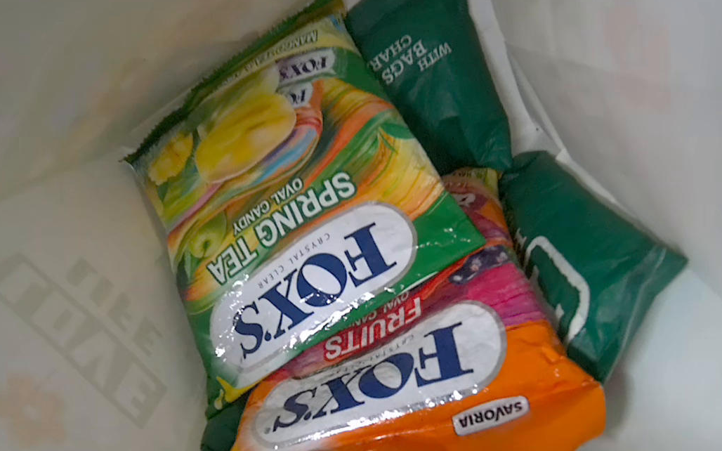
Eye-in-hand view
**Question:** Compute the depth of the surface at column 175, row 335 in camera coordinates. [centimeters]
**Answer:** Approx. 21.9cm.

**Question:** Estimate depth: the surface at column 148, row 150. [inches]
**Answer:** Approx. 10.2in.

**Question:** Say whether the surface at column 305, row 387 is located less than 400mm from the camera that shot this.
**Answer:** Yes.

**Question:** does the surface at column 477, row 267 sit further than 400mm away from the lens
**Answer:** No.

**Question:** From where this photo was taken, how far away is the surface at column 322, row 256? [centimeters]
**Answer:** Approx. 19.6cm.

